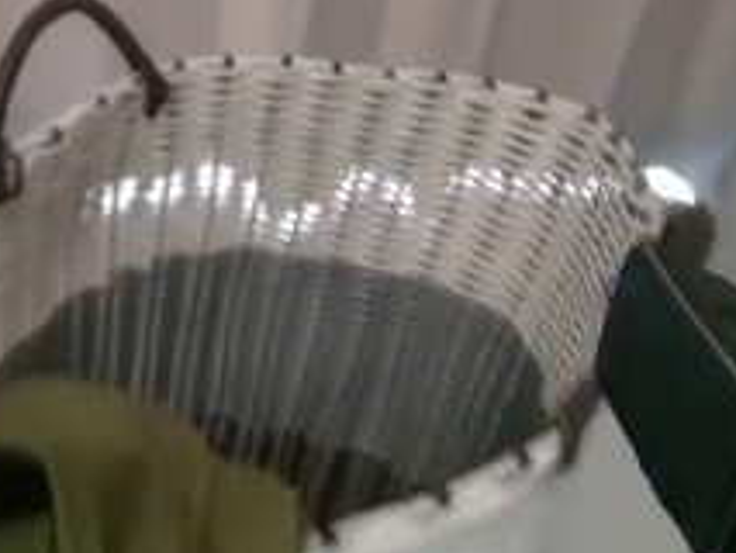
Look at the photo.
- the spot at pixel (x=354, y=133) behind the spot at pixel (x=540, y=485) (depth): 28.7 cm.
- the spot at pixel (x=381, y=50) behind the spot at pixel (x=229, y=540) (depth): 98.7 cm.
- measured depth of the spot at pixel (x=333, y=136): 72.7 cm.
